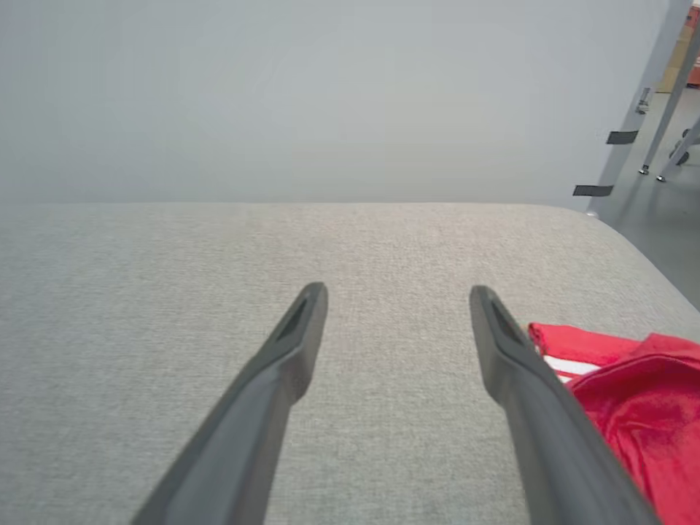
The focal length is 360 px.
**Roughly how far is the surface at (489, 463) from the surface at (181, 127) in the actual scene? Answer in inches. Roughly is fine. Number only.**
24

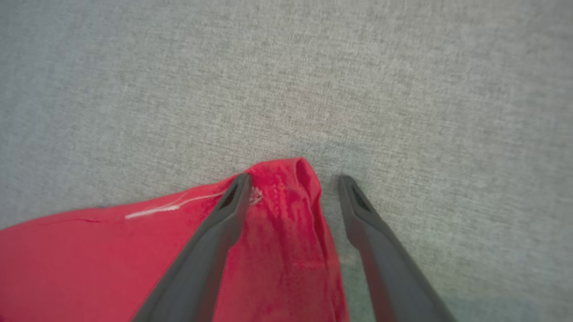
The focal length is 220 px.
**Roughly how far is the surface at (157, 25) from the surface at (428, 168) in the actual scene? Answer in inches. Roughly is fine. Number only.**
6

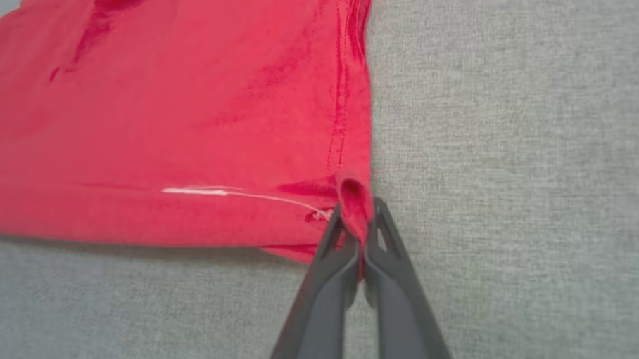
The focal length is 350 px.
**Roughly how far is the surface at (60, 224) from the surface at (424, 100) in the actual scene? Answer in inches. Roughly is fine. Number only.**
8

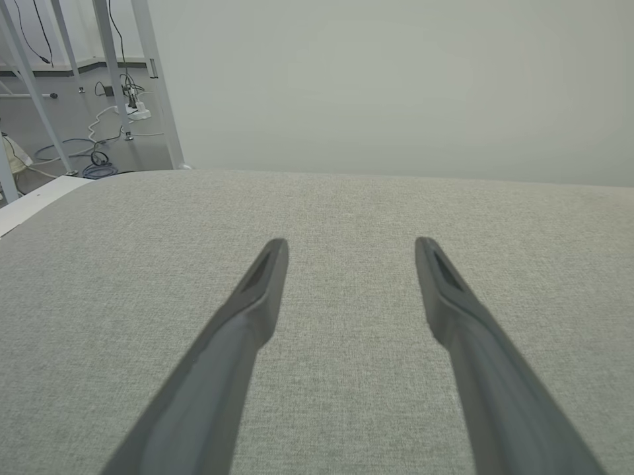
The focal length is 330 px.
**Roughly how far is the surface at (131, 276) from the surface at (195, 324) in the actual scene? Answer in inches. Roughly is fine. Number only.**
3

